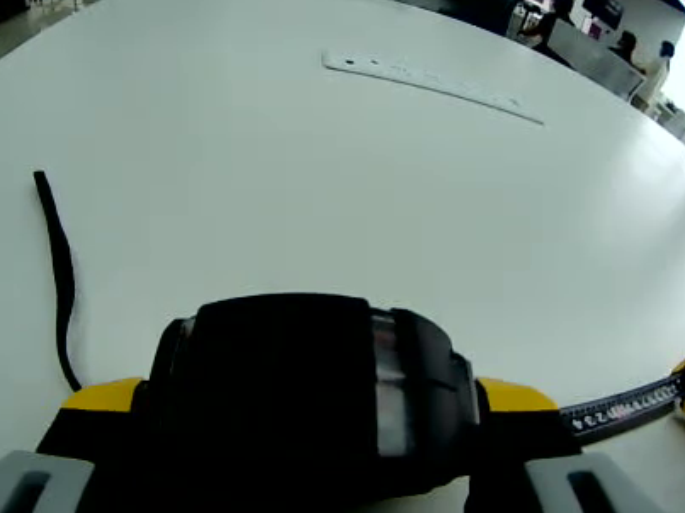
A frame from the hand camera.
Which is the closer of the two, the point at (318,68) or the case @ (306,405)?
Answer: the case @ (306,405)
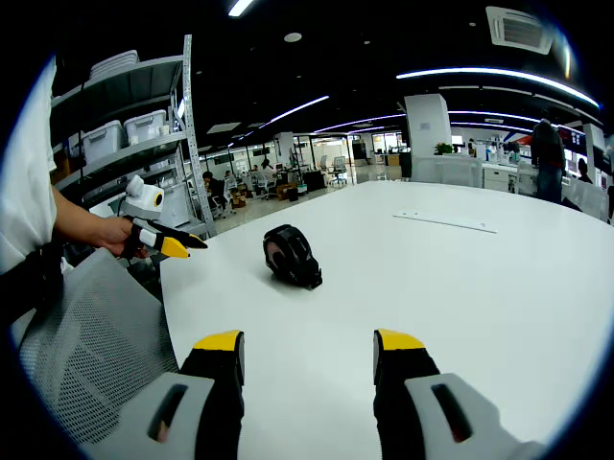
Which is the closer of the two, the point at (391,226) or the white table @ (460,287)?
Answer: the white table @ (460,287)
